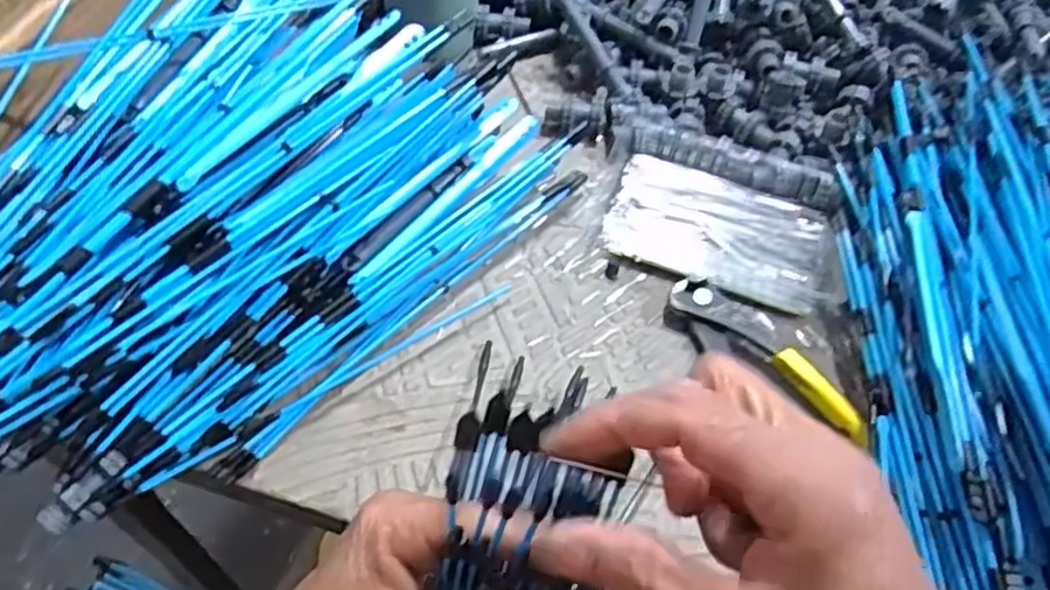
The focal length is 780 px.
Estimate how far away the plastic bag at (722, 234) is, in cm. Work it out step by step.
Edge pixels: (609, 205), (843, 284)
Real size ≈ 14.6 cm
Apparent size = √((843 − 609)² + (284 − 205)²) = 247 px
Depth = focal length × real size / apparent size = 780 × 14.6 / 247 = 46.1 cm
